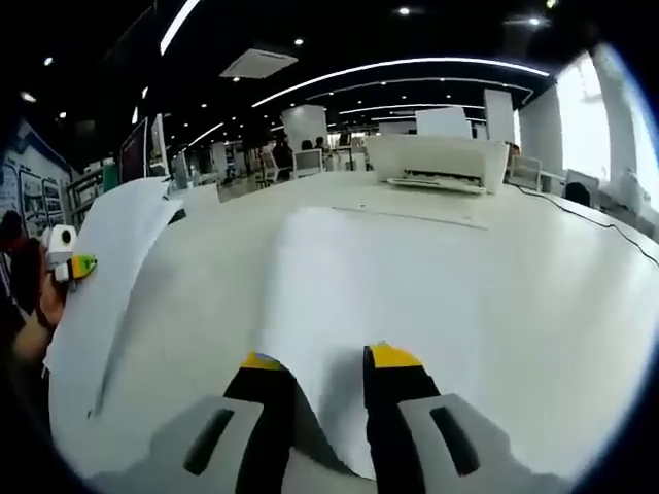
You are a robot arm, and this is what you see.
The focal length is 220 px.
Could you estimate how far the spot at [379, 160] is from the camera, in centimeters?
60.5
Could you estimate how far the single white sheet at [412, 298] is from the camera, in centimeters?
16.3
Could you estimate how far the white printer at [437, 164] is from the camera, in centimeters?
53.7
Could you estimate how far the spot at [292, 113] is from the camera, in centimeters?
468.3
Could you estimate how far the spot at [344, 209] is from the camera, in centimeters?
40.4
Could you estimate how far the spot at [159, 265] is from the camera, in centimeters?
27.4
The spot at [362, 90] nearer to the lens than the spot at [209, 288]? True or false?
False.
